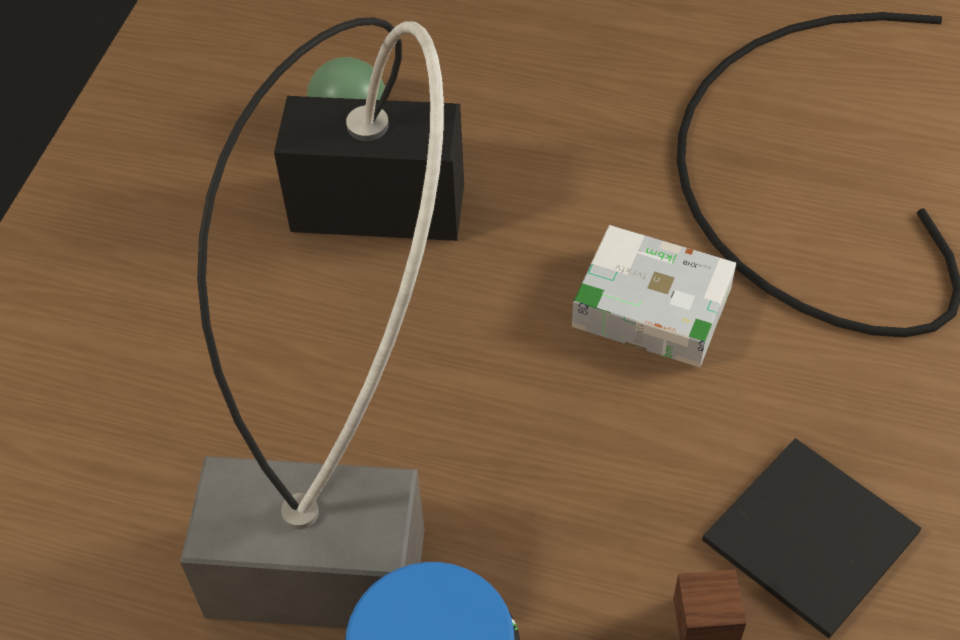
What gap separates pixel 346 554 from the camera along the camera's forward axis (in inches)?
29.10

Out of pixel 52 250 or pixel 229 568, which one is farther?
pixel 52 250

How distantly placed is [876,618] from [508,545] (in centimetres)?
21.2

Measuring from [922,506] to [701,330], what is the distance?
0.17m

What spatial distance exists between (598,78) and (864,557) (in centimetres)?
41.7

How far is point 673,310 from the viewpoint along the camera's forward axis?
0.88 m

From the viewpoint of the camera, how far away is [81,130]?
102.7cm

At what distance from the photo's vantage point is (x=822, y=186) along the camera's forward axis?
97.8 cm

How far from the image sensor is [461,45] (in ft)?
3.51

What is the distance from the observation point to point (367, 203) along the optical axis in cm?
93.1

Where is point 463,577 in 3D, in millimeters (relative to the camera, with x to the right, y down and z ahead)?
(-8, 126, 689)

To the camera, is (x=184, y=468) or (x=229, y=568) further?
(x=184, y=468)

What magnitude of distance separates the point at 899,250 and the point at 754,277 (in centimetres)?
10.4

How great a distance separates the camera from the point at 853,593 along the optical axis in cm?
79.3

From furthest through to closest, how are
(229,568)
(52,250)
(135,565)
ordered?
(52,250) > (135,565) > (229,568)

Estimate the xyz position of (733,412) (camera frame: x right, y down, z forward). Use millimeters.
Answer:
(157, 57, 872)

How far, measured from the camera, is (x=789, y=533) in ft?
2.68
